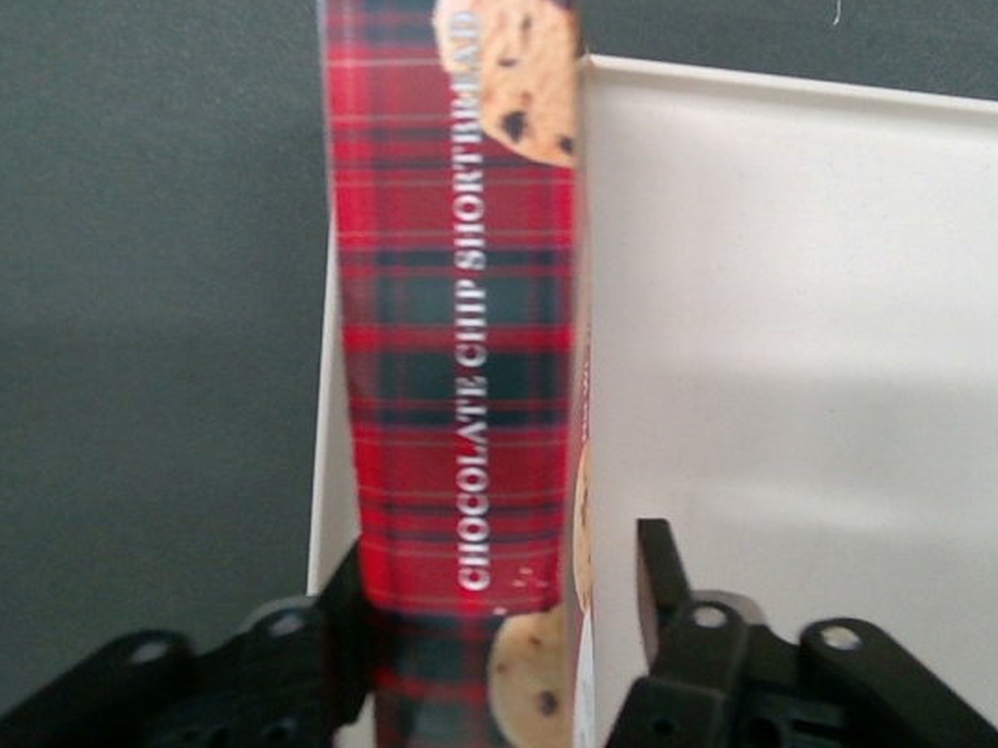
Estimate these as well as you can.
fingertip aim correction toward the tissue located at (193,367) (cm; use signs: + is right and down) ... not in view
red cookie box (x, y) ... (454,306)
